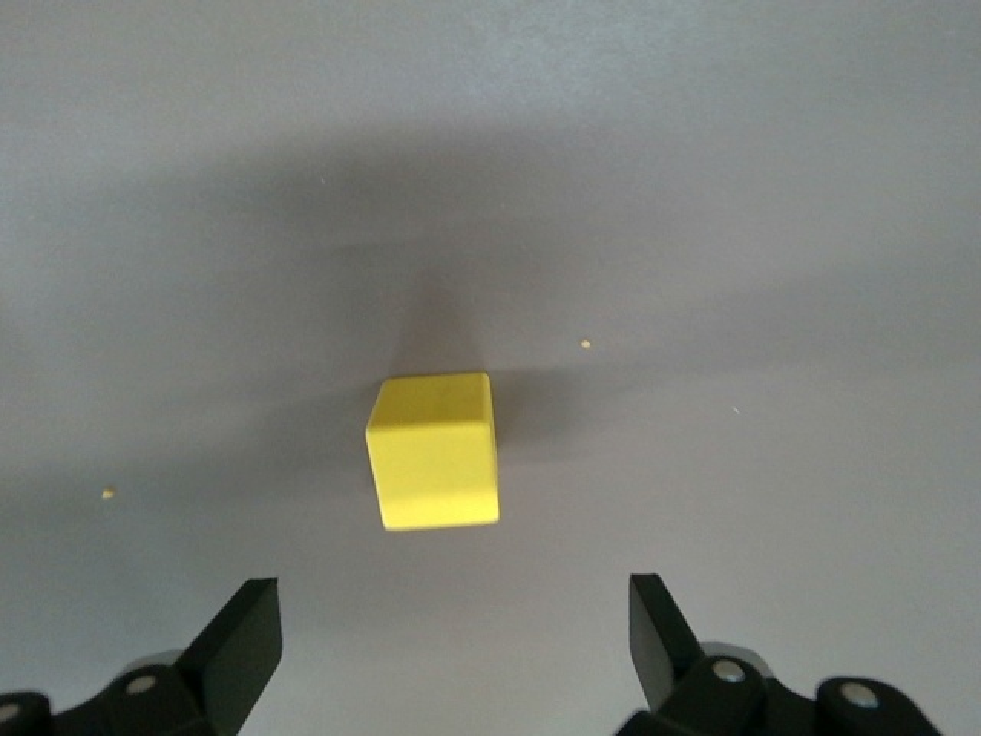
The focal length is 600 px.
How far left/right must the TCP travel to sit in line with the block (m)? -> 0.012 meters left
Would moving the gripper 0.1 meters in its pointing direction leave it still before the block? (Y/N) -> N
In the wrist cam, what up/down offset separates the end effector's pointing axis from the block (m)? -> 0.018 meters up
